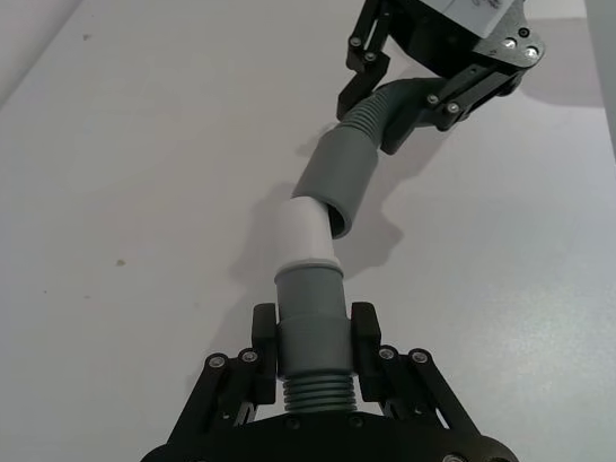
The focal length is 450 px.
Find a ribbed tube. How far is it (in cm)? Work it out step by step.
Location: (318, 391)
Opposite edges: (285, 394), (353, 392)
Apparent span = sqrt((353 - 285)^2 + (394 - 392)^2) = 68 px
Actual span: about 2.2 cm
Distance from the camera = focal length * actual span / apparent span = 450 * 2.2 / 68 = 14.6 cm
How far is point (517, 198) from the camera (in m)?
0.292
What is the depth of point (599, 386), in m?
0.235
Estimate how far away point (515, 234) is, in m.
0.280
